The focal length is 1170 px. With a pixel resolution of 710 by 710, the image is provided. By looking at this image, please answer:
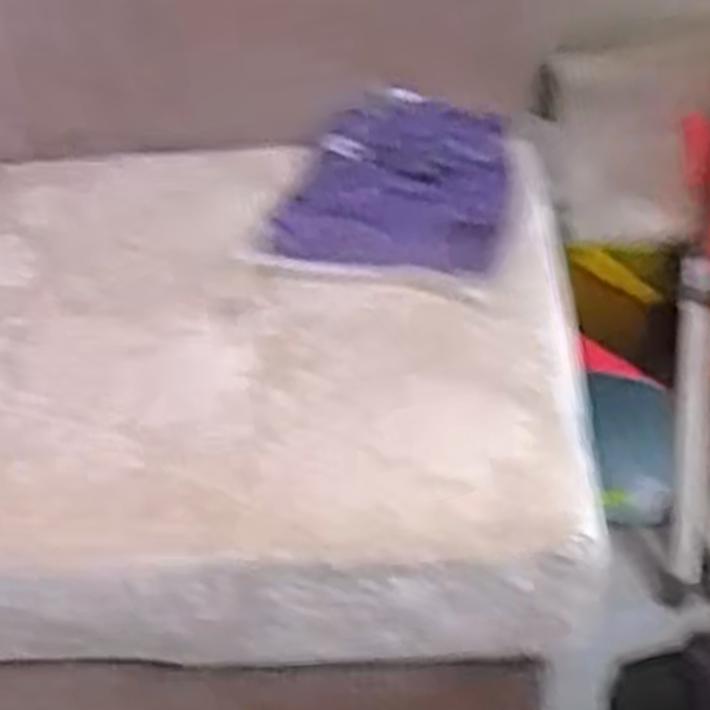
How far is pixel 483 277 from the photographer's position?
1.204m

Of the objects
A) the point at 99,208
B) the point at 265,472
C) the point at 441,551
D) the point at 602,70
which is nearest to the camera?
the point at 441,551

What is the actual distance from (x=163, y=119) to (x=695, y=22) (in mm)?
657

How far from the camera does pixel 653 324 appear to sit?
1.540 metres

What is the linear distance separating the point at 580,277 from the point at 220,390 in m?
0.606

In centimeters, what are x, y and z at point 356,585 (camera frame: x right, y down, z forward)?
(0.1, 19.2, 95.7)

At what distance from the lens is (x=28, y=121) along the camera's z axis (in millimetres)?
1458

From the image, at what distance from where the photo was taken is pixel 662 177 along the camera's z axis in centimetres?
152.6

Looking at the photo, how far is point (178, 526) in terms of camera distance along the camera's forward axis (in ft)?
3.199

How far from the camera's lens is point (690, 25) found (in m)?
1.514

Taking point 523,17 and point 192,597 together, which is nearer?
point 192,597

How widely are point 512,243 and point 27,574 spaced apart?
0.596 m

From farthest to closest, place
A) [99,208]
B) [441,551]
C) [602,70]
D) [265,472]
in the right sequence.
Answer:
1. [602,70]
2. [99,208]
3. [265,472]
4. [441,551]

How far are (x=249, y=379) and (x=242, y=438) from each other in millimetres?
103

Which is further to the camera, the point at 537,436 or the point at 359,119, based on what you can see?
the point at 359,119

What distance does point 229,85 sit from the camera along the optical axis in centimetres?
142.1

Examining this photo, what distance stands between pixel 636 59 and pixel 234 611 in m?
0.898

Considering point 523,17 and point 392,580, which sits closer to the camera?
point 392,580

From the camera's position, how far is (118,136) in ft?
4.857

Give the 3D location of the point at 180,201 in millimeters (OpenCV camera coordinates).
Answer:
(-193, -165, 1315)

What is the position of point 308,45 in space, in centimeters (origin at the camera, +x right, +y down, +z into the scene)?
(-5.4, -34.5, 138.7)

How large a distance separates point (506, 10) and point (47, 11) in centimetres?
54.3

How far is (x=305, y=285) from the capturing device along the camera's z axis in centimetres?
122.3
